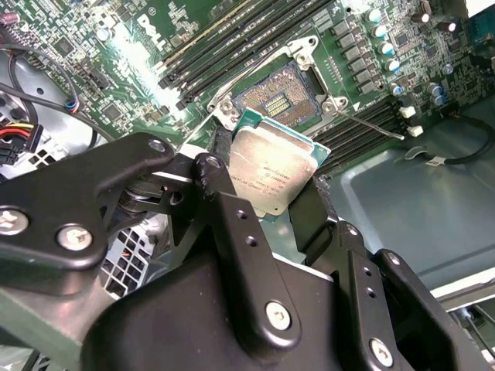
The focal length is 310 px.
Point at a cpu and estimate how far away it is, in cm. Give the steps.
Pixel: (271, 169)
Edges: (230, 148), (302, 187)
Size in pixels = sqrt((302 - 230)^2 + (187 - 148)^2) = 82 px
Actual size: about 4.0 cm
Distance from the camera = focal length * actual size / size in pixels = 310 * 4.0 / 82 = 15.1 cm
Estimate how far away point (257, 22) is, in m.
0.22
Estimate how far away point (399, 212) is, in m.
0.23
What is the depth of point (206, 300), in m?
0.07
